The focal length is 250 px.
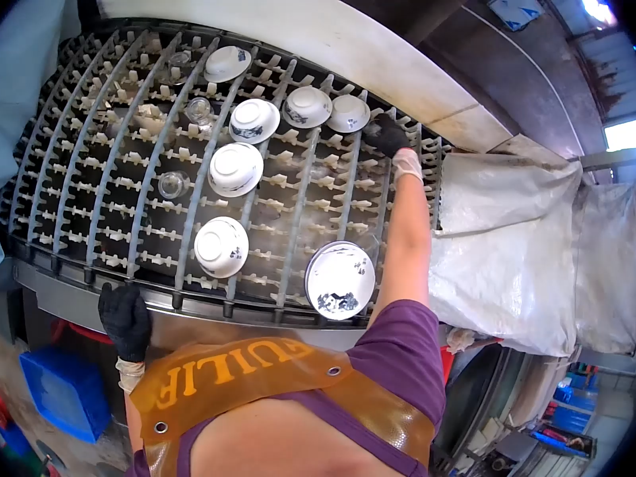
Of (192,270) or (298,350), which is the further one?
(192,270)

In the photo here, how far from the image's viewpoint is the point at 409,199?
42.0 centimetres

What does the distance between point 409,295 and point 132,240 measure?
0.474 metres

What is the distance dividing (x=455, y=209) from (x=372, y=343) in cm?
57.6

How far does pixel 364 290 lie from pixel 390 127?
0.364 meters

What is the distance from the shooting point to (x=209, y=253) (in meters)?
0.398

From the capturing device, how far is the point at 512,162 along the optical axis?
23.82 inches

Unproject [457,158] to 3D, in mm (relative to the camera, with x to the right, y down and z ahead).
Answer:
(447, -252, 658)

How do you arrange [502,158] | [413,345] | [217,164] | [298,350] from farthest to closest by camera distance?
[502,158] > [217,164] > [298,350] > [413,345]

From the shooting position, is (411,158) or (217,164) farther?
(411,158)

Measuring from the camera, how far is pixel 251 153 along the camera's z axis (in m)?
0.429

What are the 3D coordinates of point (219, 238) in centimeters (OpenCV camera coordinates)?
(-17.1, 0.0, 40.0)

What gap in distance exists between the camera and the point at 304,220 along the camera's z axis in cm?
79.1

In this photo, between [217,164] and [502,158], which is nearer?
[217,164]

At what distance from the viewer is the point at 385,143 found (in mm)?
490

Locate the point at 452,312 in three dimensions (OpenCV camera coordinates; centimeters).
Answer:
(33.0, 18.1, 51.5)

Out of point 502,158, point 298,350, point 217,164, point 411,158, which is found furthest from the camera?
point 502,158

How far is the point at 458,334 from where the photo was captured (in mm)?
649

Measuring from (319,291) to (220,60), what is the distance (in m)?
0.543

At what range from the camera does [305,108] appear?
47.7 cm

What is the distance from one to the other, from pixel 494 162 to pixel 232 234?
79.9 centimetres

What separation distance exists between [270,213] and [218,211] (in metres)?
0.317

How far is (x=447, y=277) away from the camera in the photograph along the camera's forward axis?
0.618m
